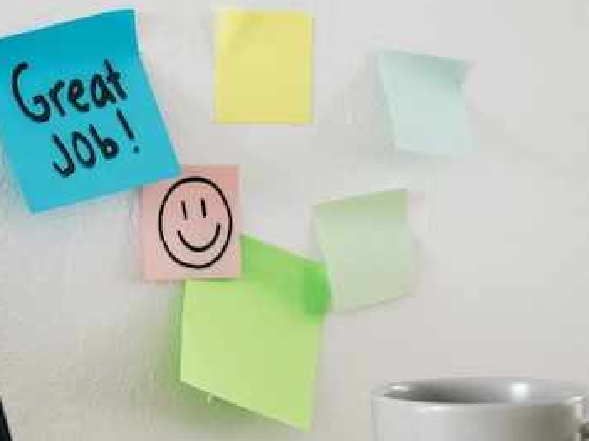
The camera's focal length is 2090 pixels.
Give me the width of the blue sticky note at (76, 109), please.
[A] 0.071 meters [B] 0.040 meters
A
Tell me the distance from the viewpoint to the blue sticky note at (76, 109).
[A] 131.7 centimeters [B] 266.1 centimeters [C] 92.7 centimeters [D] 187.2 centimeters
C
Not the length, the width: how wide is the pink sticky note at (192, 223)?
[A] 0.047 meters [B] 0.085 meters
A
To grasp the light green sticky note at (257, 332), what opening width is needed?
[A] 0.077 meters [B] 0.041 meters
A
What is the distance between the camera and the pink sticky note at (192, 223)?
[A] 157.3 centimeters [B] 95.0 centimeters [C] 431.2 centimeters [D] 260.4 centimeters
B
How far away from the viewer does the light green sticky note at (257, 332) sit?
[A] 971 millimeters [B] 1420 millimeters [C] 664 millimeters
A
